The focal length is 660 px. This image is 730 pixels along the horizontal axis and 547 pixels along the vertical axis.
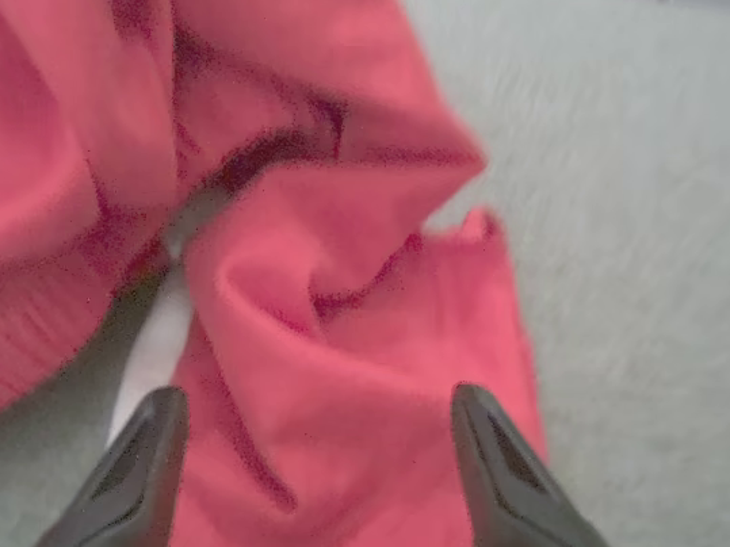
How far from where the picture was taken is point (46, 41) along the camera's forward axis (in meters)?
0.097

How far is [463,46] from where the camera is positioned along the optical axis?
0.299 metres

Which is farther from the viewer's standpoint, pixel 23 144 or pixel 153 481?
pixel 23 144

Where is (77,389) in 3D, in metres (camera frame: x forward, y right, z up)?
(0.149, -0.068, -0.027)

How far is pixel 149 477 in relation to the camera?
0.080 m

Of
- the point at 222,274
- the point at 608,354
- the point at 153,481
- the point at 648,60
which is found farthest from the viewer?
the point at 648,60

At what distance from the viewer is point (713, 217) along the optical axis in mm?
203

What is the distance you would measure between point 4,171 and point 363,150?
68 mm

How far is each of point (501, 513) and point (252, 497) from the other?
0.173ft

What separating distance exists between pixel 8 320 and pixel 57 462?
1.54 inches

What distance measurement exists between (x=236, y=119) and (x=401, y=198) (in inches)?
1.47

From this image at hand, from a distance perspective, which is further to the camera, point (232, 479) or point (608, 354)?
point (608, 354)

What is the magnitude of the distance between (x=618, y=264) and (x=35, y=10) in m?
0.150

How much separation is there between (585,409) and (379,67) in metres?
0.084

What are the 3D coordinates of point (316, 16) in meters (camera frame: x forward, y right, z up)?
(0.128, -0.009, 0.047)

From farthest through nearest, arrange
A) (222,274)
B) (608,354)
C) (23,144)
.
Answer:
(608,354)
(222,274)
(23,144)

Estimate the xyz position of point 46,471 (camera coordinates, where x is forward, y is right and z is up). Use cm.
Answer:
(13.2, -6.8, -4.2)

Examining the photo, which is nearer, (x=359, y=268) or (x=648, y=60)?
(x=359, y=268)

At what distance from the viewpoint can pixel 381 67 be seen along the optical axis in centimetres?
13.4

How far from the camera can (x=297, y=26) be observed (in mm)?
127

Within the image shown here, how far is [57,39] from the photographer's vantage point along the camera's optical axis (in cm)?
9.8

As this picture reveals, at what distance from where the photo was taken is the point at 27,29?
0.097 meters

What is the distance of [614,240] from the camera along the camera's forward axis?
19.3 cm
